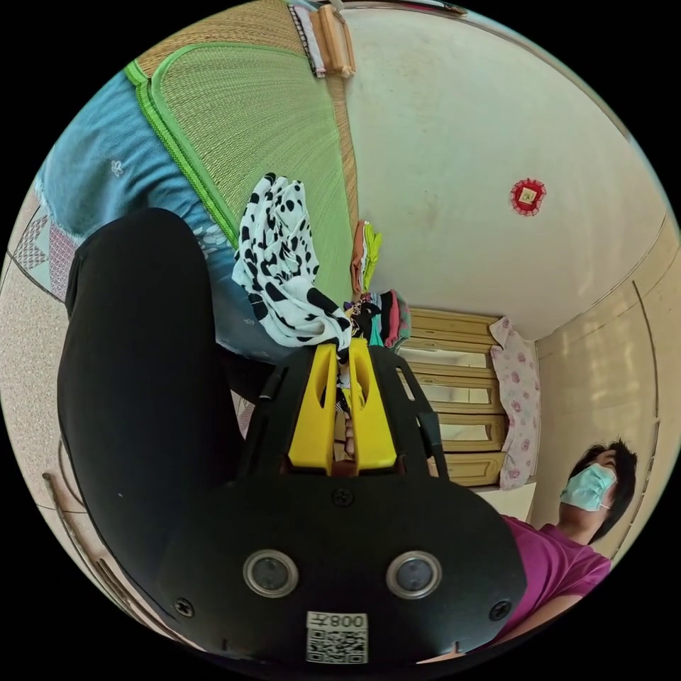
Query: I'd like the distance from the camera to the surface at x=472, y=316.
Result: Around 227.3 cm
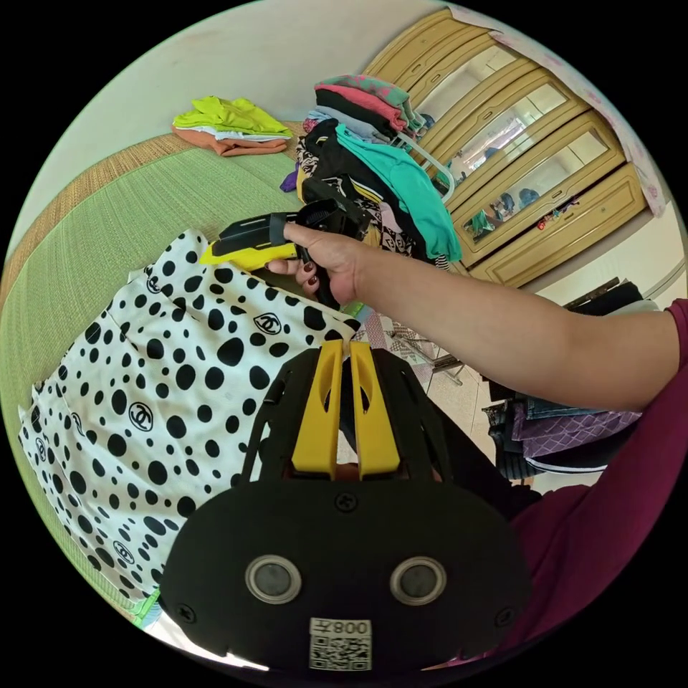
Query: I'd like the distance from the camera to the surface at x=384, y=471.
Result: Around 6.1 cm
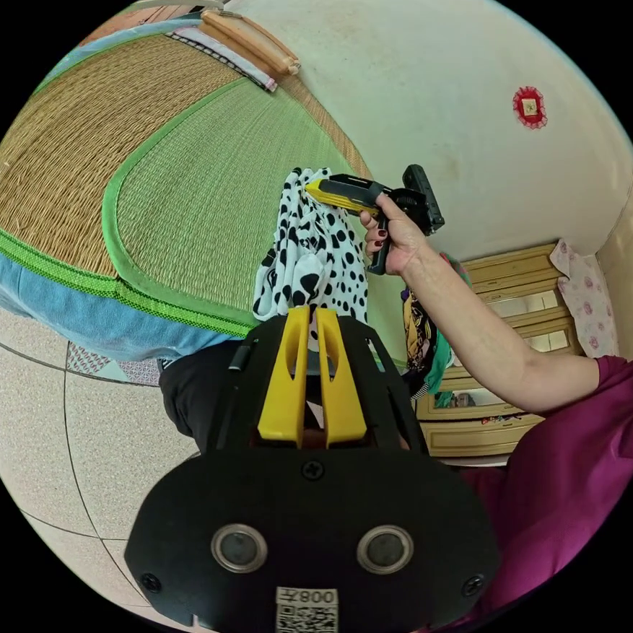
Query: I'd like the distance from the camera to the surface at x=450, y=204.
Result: Around 126.9 cm
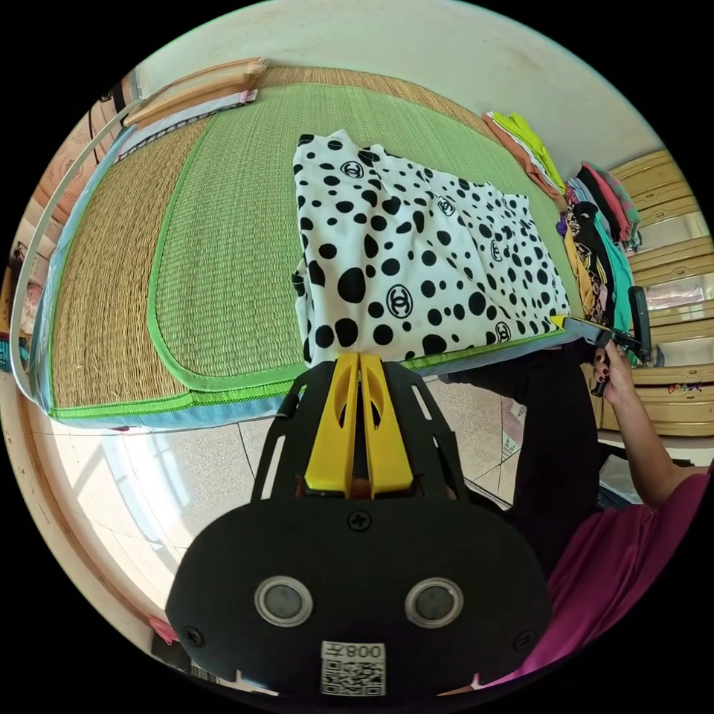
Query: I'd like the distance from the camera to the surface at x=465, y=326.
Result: Around 27.7 cm
